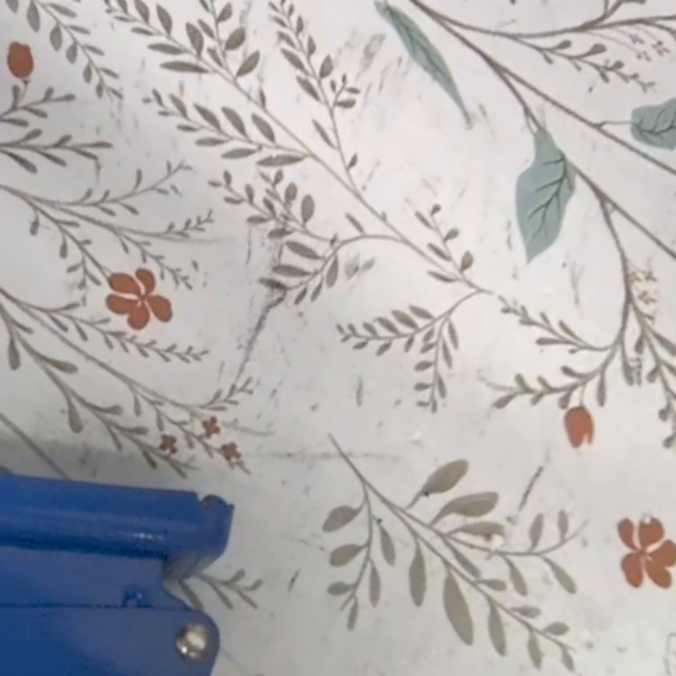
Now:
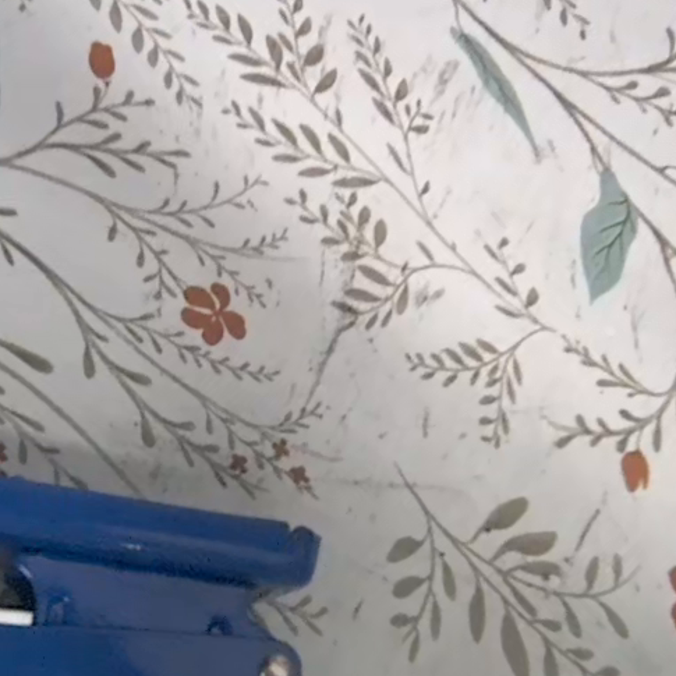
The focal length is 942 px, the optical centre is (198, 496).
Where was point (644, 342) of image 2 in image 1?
[585, 297]
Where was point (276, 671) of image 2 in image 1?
[194, 640]
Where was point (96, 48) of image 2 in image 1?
[14, 48]
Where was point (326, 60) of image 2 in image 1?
[248, 43]
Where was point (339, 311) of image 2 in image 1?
[267, 288]
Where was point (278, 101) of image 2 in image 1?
[199, 86]
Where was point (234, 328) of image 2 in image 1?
[160, 311]
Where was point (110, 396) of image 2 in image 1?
[36, 385]
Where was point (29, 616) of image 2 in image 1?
out of view
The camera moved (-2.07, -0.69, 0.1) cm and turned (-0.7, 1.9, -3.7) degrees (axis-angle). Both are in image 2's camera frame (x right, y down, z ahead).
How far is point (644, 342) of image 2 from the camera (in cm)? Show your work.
Same point in image 1: (585, 297)
Lens distortion: small, but non-square pixels can throw off triangulation
Depth by eye ≈ 24.0 cm
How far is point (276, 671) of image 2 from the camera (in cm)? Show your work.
Same point in image 1: (194, 640)
Lens distortion: small, but non-square pixels can throw off triangulation
Depth by eye ≈ 15.9 cm
